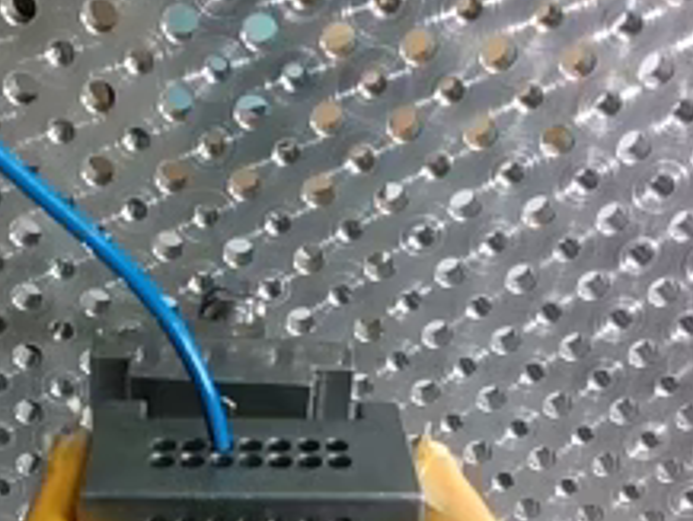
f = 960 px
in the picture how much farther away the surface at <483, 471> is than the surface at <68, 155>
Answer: 5.2 cm.
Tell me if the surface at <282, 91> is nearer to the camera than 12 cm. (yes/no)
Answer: No.
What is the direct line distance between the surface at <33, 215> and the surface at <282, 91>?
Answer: 7.7 cm.
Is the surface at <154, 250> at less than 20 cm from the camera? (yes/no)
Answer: No.
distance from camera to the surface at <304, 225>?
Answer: 26.8 cm.
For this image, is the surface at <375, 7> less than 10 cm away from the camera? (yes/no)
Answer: No.
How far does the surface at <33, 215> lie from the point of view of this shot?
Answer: 26.1 cm.
